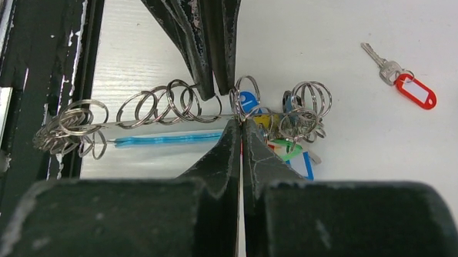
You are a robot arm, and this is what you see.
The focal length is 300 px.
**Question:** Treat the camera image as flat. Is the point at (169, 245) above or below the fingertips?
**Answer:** In the camera image, the point at (169, 245) is below the fingertips.

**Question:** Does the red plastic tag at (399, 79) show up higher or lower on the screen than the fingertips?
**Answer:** In the photo, the red plastic tag at (399, 79) appears higher than the fingertips.

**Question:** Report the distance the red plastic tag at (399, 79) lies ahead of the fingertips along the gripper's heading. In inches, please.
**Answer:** Looks like 4.6 in.

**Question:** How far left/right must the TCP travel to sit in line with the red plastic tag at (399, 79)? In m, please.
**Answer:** Maybe 0.157 m to the right.

